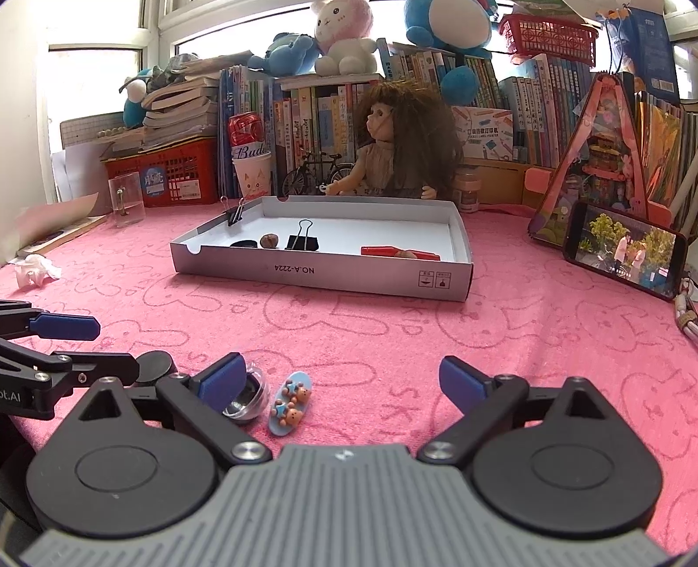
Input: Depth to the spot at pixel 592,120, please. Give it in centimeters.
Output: 27.8cm
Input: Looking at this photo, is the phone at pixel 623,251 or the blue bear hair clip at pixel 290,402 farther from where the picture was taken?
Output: the phone
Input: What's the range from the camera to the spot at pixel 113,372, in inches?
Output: 5.8in
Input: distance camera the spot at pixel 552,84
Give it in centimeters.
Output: 45.1cm
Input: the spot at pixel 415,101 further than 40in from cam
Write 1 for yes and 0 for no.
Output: 0
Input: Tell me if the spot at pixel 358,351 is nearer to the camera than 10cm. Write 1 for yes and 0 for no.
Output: 0
